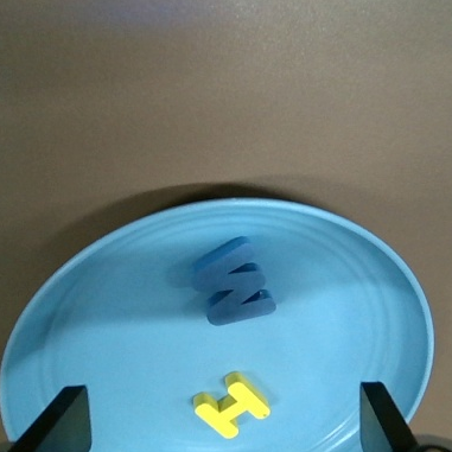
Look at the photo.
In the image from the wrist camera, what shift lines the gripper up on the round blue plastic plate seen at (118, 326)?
Left 5.1 centimetres and up 0.8 centimetres
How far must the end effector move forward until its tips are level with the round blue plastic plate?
About 4.4 centimetres
